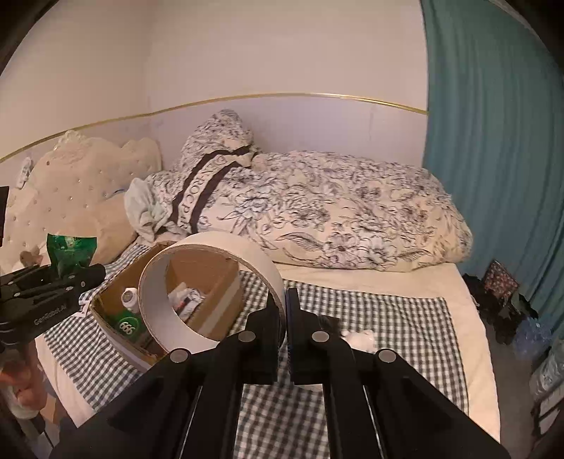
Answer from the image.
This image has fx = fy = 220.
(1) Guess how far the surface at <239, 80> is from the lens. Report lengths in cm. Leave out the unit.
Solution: 112.0
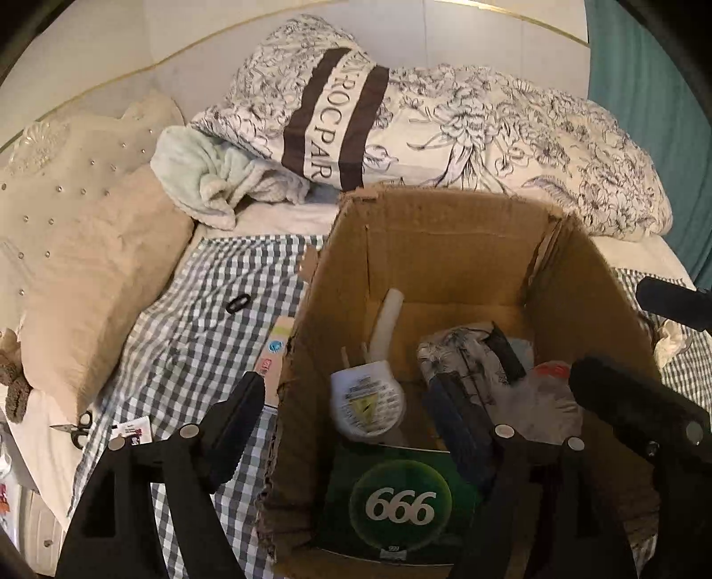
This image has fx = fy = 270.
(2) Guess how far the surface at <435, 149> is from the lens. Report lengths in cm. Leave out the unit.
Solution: 33.9
